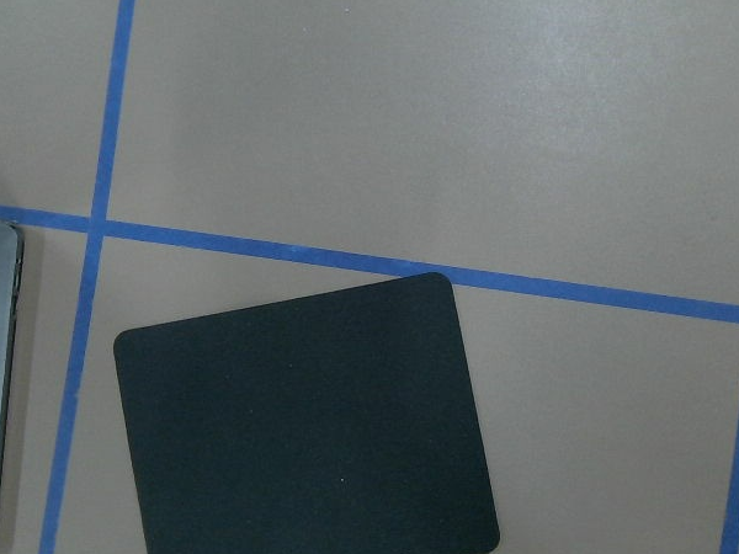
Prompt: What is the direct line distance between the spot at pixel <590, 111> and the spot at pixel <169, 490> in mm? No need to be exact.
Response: 335 mm.

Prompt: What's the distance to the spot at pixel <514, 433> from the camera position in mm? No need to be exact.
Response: 327 mm.

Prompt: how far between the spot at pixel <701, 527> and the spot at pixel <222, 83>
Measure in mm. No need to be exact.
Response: 380 mm.

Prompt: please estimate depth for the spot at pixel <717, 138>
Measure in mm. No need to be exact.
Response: 322 mm.

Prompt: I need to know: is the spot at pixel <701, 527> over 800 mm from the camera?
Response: No.

